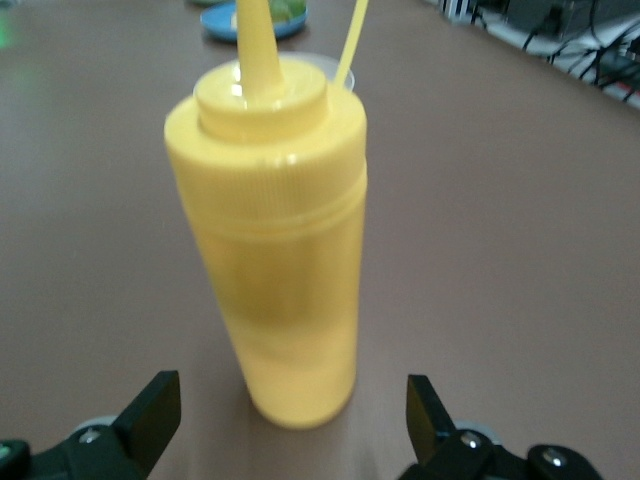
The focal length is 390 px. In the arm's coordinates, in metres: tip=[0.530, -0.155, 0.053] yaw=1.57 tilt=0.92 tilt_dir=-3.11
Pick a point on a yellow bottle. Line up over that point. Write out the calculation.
Yellow bottle: pixel (269, 229)
Going straight down, the gripper lands at: (296, 382)
Gap right in the picture: about 0.000 m
Gap up in the picture: about -0.001 m
Picture right, in the arm's axes = (cos(yaw), sin(yaw)) = (cos(1.57), sin(1.57)) = (0.001, 1.000)
Picture up, in the arm's axes = (-sin(yaw), cos(yaw)) = (-1.000, 0.001)
Move = gap right * picture right + gap up * picture up = 0.000 * (0.001, 1.000) + (-0.001) * (-1.000, 0.001) = (0.001, 0.000) m
New position = tip + move = (0.530, -0.155) + (0.001, 0.000) = (0.531, -0.155) m
Distance to move = sqrt(0.001^2 + 0.000^2) = 0.001 m
Already lined up (within 0.02 m)? 0.001 < 0.02, so yes
